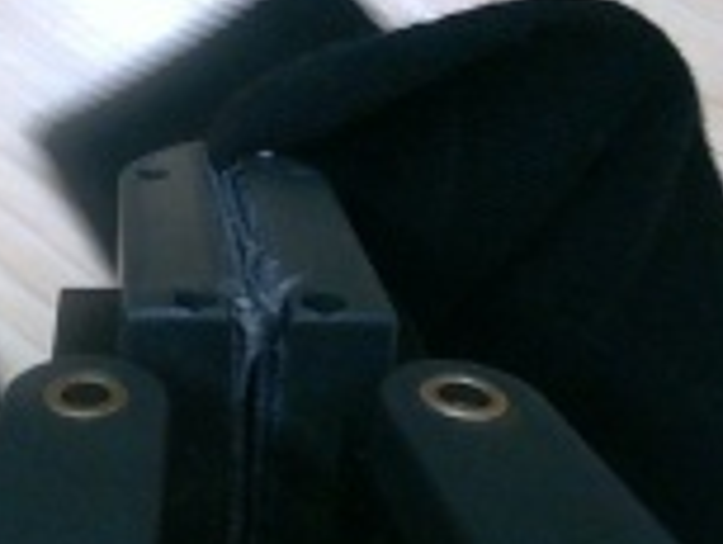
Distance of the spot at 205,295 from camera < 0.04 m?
no
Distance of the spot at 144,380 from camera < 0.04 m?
no
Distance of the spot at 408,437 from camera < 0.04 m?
no
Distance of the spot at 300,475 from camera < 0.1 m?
yes
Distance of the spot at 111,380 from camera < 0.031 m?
no
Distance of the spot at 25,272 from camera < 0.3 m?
yes
